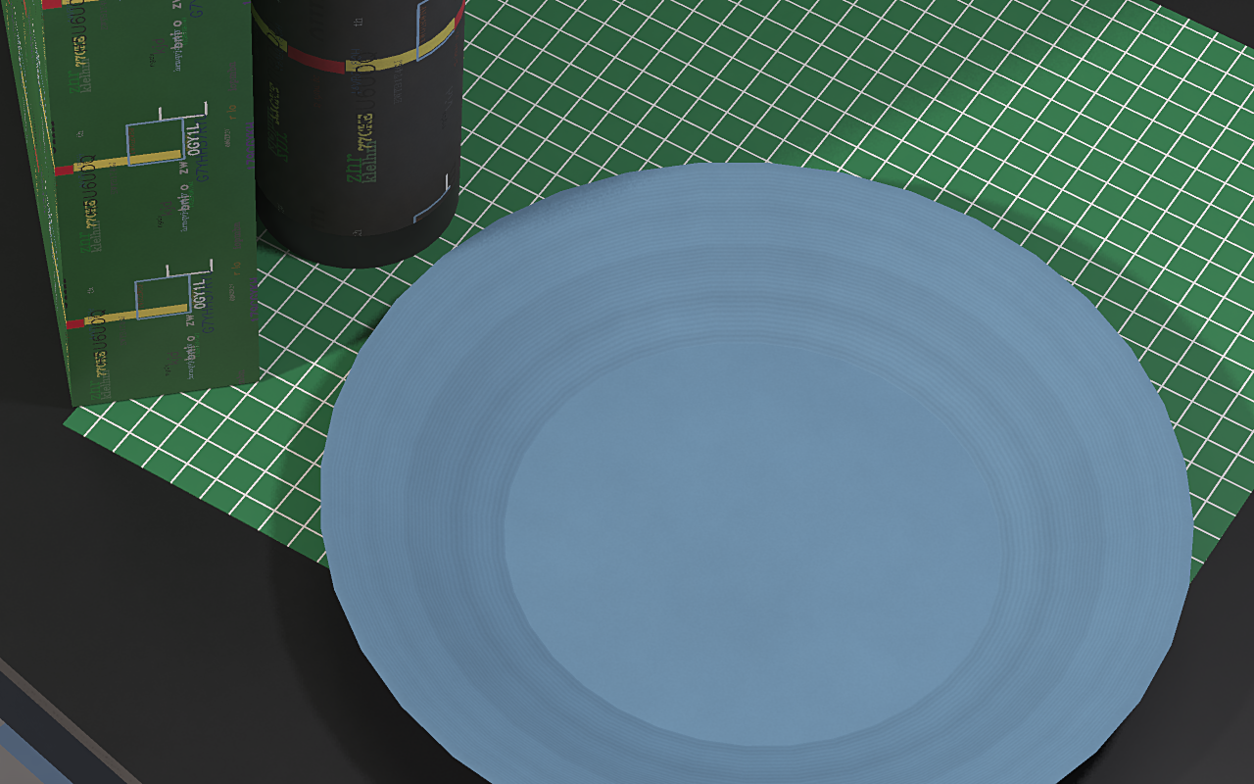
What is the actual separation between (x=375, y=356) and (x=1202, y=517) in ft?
0.777

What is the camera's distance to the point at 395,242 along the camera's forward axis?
1.356 meters

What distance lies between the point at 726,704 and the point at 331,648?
109mm

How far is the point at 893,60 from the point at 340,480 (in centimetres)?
24.3

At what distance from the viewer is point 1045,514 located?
1.308 meters

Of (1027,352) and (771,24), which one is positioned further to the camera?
(771,24)

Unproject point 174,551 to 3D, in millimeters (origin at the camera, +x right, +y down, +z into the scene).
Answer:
(-125, 44, 1297)

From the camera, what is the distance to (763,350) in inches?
52.95

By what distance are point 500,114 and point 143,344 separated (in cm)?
15.0

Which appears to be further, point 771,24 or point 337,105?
point 771,24

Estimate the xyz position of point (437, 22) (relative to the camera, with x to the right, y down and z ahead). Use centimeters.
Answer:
(-5.2, -10.2, 129.3)

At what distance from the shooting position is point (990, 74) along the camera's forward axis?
4.656ft

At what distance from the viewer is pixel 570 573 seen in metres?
1.294

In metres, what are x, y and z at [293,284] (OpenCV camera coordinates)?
(-0.096, -0.031, 1.357)

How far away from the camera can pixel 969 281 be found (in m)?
1.346

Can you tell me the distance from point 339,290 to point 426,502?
8.9cm

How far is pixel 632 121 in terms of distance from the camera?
1.401m

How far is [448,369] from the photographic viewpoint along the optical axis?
1.321 meters

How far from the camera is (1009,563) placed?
130.2 cm

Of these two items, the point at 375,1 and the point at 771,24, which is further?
the point at 771,24

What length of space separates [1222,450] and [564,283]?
0.634ft
